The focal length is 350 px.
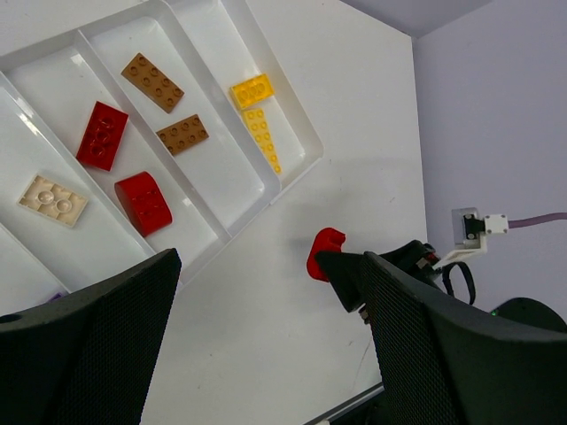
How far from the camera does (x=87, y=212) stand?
1.140 ft

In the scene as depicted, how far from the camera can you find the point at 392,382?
0.353ft

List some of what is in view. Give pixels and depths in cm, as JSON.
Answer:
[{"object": "red lego", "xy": [313, 264], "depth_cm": 39.3}]

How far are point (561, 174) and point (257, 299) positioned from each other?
56.0cm

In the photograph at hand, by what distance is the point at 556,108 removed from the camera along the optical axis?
0.59 metres

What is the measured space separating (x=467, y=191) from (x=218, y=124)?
544 mm

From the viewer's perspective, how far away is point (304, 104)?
544mm

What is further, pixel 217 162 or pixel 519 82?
pixel 519 82

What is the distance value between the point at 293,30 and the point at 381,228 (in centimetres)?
37.3

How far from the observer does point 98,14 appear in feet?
1.19

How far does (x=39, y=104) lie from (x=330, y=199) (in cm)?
40.4

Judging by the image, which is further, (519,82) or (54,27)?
(519,82)

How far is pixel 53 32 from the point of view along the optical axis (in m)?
0.34

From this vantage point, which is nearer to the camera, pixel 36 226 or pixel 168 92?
pixel 36 226

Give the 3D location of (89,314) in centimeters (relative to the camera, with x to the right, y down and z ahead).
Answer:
(-4.6, 2.4, 8.3)

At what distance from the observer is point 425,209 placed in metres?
0.75

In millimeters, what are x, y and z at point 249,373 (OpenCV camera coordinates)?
(-44, 211, 459)

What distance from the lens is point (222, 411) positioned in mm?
432
